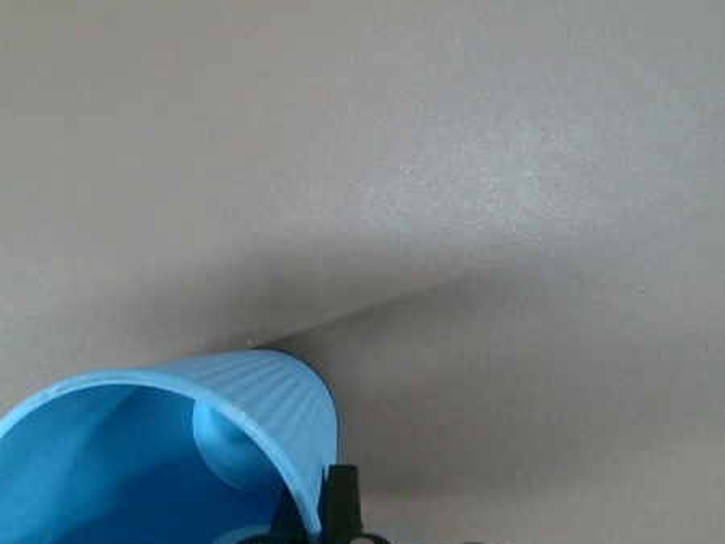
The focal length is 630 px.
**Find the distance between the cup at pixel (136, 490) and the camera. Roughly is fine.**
~8 inches

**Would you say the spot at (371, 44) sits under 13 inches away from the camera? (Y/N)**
Y

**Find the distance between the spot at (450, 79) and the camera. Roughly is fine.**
~9 inches

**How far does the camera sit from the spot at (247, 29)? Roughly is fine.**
~9 inches

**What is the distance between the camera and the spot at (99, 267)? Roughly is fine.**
~9 inches

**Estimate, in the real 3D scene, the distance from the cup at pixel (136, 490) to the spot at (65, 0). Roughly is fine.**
~7 inches

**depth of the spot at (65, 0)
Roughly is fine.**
~9 inches

